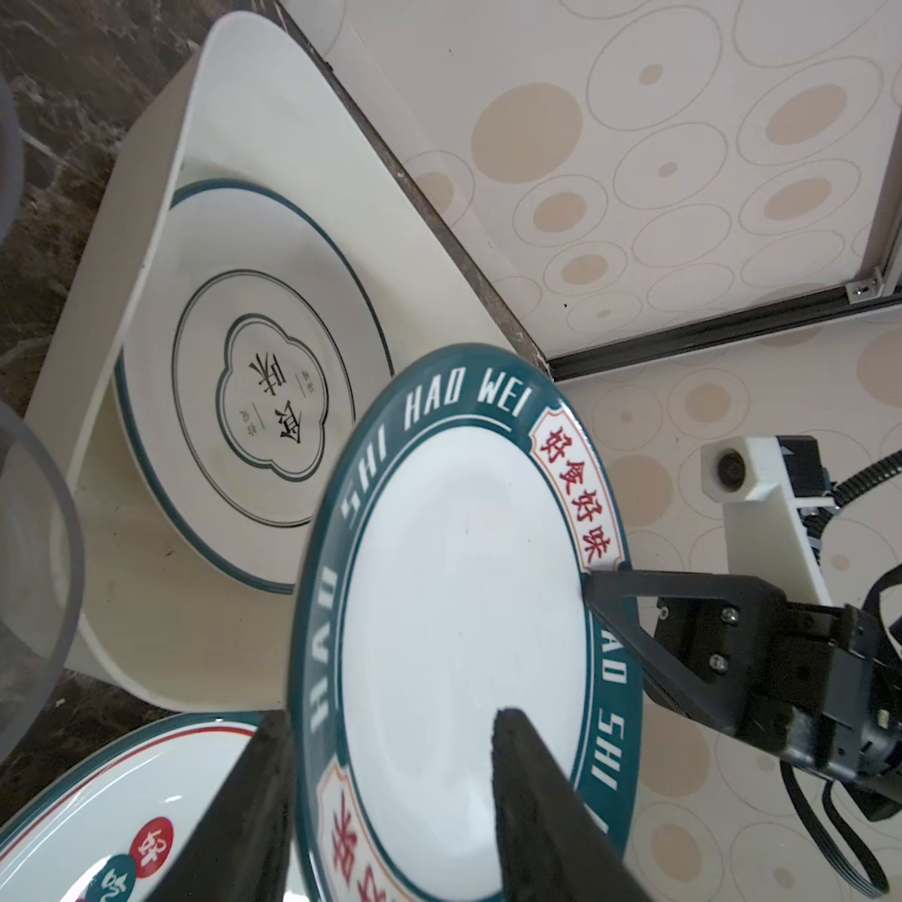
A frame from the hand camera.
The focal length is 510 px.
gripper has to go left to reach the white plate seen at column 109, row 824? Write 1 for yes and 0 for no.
1

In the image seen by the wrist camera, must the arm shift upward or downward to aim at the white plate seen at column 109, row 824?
down

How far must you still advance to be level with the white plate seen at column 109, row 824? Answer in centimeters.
4.8

